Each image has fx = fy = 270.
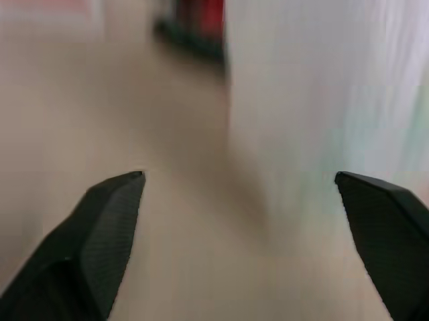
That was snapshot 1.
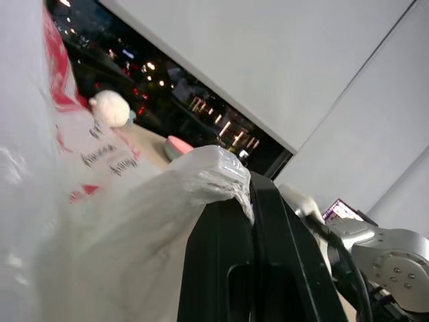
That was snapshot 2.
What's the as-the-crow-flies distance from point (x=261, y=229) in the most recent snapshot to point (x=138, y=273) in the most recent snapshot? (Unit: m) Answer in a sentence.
The distance separating point (x=261, y=229) in the most recent snapshot and point (x=138, y=273) in the most recent snapshot is roughly 0.059 m.
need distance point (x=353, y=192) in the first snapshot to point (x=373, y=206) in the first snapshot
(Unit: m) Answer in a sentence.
The distance separating point (x=353, y=192) in the first snapshot and point (x=373, y=206) in the first snapshot is roughly 0.011 m.
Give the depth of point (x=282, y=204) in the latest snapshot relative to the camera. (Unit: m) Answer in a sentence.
By my estimate, point (x=282, y=204) in the latest snapshot is 0.071 m from the camera.
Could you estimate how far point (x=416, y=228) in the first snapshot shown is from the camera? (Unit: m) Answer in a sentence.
Point (x=416, y=228) in the first snapshot shown has a depth from the camera of 0.064 m.
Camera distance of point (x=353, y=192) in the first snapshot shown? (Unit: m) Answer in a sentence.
Looking through the camera, point (x=353, y=192) in the first snapshot shown is about 0.089 m away.
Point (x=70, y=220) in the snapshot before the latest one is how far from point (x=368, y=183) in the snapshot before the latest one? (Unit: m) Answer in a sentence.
The vector from point (x=368, y=183) in the snapshot before the latest one to point (x=70, y=220) in the snapshot before the latest one has a length of 0.084 m.
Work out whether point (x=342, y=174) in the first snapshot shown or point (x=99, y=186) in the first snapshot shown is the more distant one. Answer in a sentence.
Of point (x=342, y=174) in the first snapshot shown and point (x=99, y=186) in the first snapshot shown, the more distant from the viewpoint is point (x=342, y=174) in the first snapshot shown.
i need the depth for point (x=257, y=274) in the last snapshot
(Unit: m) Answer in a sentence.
The z-distance from the camera to point (x=257, y=274) in the last snapshot is 0.058 m.
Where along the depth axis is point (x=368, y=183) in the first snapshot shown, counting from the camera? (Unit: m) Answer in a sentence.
Point (x=368, y=183) in the first snapshot shown has a depth from the camera of 0.081 m.
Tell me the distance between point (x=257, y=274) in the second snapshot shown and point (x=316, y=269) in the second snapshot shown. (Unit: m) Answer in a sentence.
Measured point to point, point (x=257, y=274) in the second snapshot shown and point (x=316, y=269) in the second snapshot shown are 0.013 m apart.
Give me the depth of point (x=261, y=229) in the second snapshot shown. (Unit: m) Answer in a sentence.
Point (x=261, y=229) in the second snapshot shown is at a depth of 0.064 m.
